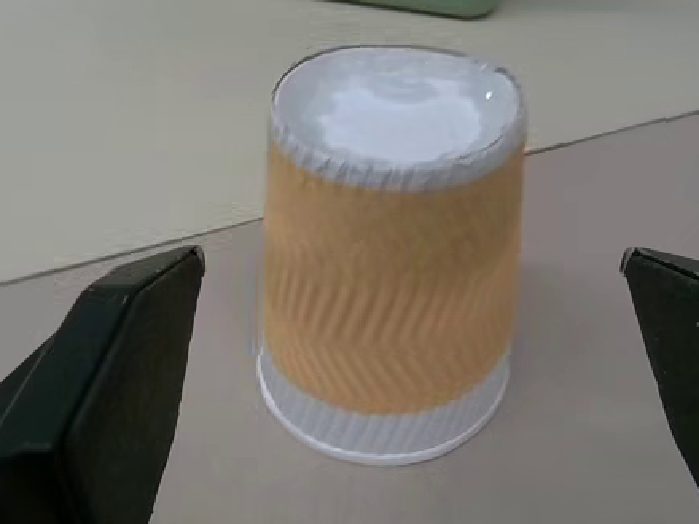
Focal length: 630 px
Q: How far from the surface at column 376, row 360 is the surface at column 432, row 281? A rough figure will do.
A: Roughly 25 mm in a straight line.
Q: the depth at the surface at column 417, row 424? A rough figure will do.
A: Maybe 169 mm.
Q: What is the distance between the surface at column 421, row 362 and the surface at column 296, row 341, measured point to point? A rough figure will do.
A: About 31 mm, straight-line.
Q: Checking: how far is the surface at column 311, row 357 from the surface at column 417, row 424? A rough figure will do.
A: Just about 36 mm.
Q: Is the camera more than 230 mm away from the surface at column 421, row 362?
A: No
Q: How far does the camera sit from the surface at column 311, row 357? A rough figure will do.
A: Roughly 156 mm.
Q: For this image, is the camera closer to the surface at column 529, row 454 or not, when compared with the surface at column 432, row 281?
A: No
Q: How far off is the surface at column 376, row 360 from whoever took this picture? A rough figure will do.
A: Its depth is about 148 mm.
